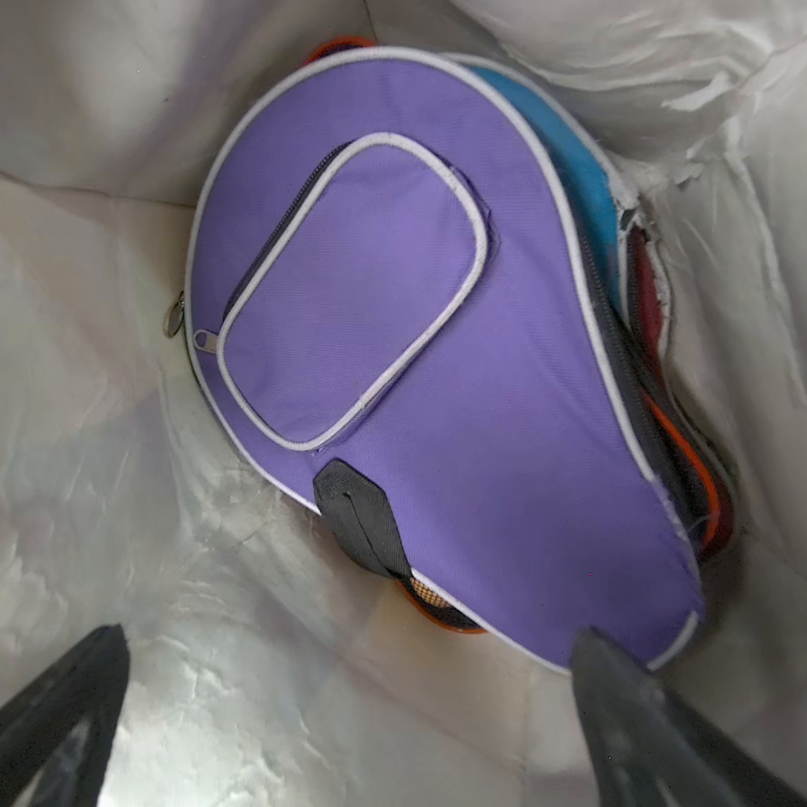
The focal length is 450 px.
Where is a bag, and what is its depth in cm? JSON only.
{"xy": [428, 290], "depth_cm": 18.2}
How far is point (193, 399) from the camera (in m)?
0.255
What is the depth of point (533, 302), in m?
0.166
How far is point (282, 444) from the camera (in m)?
0.229
